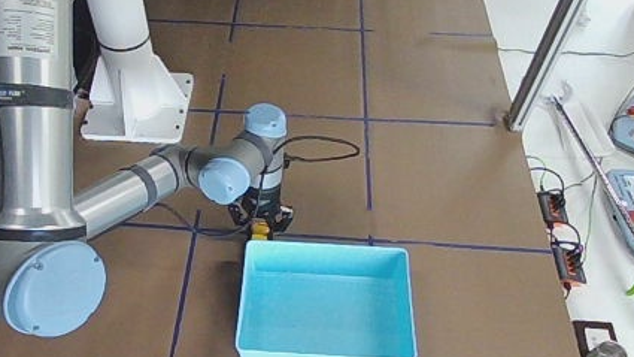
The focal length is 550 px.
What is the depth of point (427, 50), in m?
1.639
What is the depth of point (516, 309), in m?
1.137
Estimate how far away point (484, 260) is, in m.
1.209
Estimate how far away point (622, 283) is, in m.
1.293
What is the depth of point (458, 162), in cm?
138.4
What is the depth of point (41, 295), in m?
0.609
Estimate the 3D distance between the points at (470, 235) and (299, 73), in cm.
68.0
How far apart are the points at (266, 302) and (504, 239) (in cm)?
56.1
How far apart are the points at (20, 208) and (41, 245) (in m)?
0.049
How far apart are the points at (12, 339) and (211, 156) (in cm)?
55.6
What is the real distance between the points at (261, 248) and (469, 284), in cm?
45.2
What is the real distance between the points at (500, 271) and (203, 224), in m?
0.662
